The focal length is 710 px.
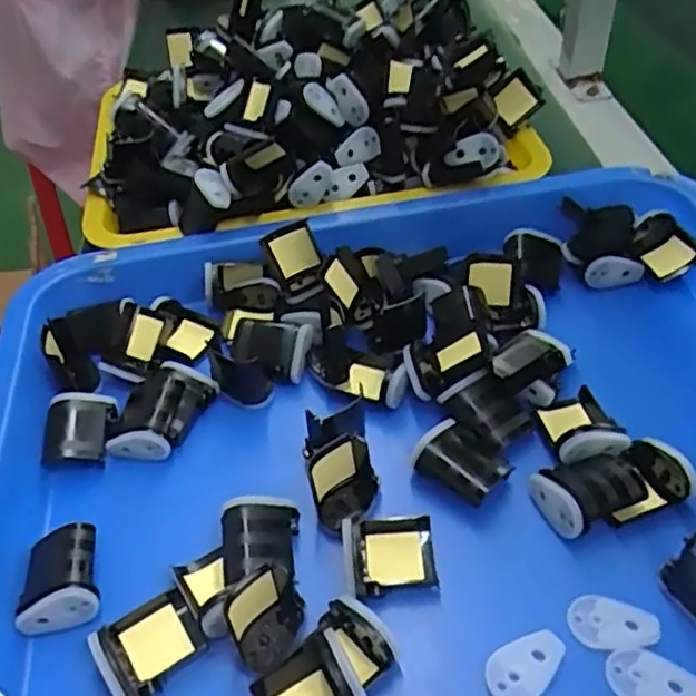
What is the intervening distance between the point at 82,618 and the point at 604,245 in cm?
34.8

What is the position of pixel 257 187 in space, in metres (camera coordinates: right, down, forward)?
(-0.058, -0.103, 0.458)

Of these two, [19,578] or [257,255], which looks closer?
[19,578]

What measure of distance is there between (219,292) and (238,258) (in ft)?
0.08

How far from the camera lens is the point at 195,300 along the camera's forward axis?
1.464 ft

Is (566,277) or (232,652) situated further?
(566,277)

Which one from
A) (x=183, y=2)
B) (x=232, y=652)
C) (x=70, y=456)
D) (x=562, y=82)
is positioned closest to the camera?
(x=232, y=652)

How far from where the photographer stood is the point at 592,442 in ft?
1.13

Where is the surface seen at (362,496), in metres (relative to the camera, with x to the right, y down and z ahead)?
(0.007, 0.072, 0.345)

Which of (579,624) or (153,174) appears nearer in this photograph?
(579,624)

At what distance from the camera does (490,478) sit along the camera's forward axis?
337mm

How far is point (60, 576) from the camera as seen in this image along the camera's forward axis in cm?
30.9

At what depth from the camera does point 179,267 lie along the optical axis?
43.6cm

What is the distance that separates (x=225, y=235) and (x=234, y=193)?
0.093 feet

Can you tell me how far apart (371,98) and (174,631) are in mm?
362

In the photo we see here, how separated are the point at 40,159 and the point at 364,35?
32.06 inches

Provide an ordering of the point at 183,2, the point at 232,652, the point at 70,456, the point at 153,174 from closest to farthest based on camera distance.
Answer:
the point at 232,652 < the point at 70,456 < the point at 153,174 < the point at 183,2

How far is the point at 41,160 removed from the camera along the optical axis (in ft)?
3.78

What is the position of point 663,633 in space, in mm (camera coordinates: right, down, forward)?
(129, 117, 294)

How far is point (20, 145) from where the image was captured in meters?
1.16

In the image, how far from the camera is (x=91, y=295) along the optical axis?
43.7cm

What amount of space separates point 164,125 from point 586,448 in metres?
0.37

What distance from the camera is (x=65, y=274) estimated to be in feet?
1.44
